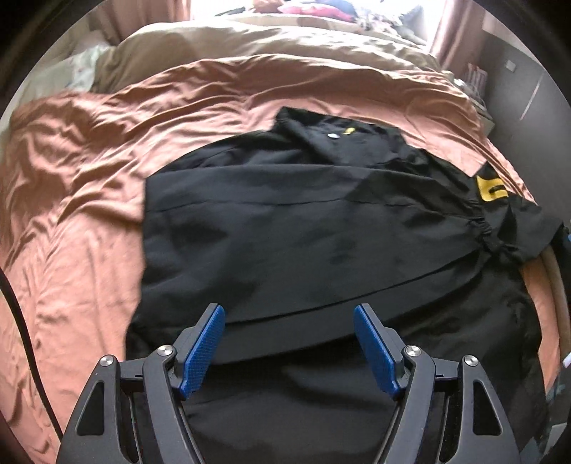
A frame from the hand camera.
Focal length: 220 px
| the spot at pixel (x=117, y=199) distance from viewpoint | 26 centimeters |
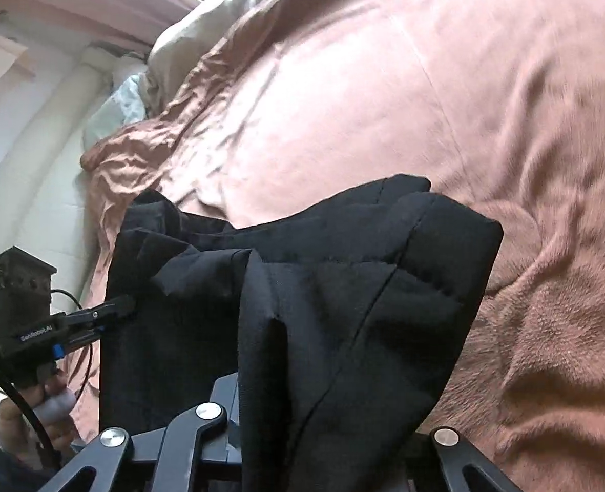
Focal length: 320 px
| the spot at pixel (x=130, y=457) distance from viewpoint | 6 centimeters |
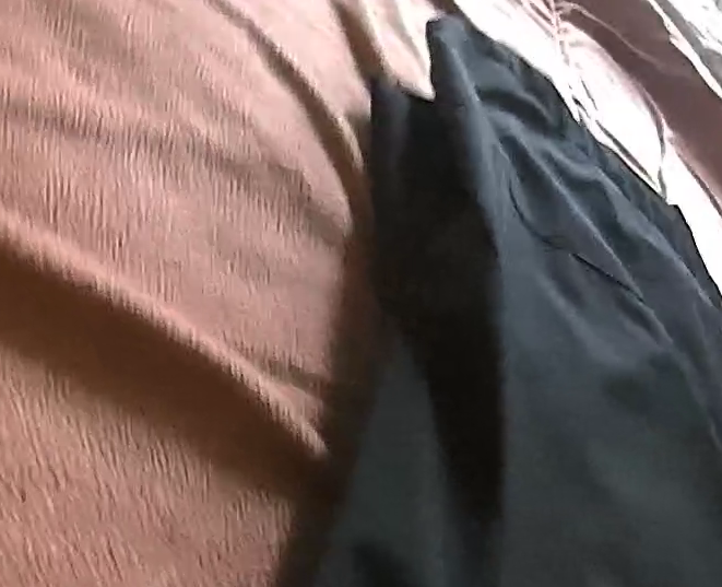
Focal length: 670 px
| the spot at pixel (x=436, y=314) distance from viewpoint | 20 centimeters |
